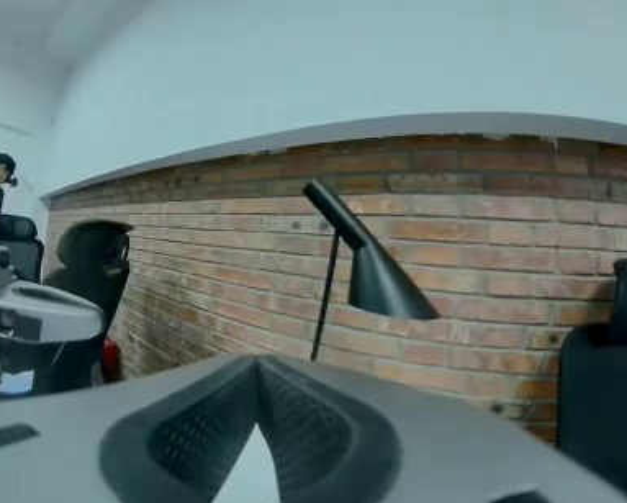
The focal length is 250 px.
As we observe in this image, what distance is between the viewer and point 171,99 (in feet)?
2.523

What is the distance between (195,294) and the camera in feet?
2.694

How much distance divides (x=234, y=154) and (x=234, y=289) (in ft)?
1.538

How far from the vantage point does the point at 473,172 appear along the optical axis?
1.847 feet

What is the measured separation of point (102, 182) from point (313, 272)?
1498mm

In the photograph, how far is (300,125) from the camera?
57.0 centimetres

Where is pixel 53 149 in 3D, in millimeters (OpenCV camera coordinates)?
(-2499, -996, 1466)

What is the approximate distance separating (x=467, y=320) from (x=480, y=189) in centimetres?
30.3

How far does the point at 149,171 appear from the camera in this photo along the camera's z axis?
0.976m

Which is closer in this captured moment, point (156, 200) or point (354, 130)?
point (354, 130)

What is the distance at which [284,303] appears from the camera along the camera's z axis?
70.6cm

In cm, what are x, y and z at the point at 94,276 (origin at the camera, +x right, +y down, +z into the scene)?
(-65.0, 8.7, 56.1)

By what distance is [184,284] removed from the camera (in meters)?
0.844

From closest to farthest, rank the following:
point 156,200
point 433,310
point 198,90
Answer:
point 433,310
point 198,90
point 156,200

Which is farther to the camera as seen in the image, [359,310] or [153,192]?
[153,192]

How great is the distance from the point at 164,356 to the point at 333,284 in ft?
2.507

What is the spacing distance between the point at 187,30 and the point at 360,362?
1462 mm

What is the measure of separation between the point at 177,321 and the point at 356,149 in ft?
2.836

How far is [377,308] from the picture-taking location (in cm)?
37.3

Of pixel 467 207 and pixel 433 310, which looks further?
pixel 467 207

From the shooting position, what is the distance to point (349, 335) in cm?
64.1

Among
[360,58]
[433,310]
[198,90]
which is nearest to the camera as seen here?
[433,310]

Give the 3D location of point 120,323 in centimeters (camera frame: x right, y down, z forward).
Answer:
(-95.3, 39.0, 99.0)
